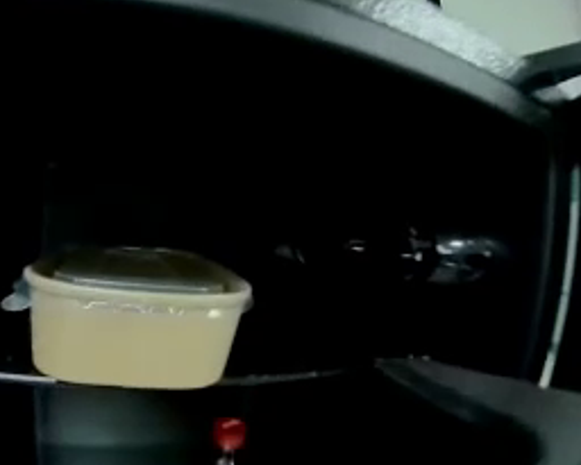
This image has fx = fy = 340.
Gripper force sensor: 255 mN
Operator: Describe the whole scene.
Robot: A pale yellow or beige tub with a clear lid sits towards the left, against a very dark background. A shiny, transparent-looking object is faintly visible to the right, and a small red item is near the bottom. A dark curved edge runs across the top, with a brighter area beyond it at the upper right.
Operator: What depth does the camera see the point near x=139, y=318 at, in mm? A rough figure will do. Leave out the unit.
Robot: 127
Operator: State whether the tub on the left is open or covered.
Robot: Covered with a lid
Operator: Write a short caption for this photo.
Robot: Lidded tub in a dark space
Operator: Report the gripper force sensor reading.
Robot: 255 mN
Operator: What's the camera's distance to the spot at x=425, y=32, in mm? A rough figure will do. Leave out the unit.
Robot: 119
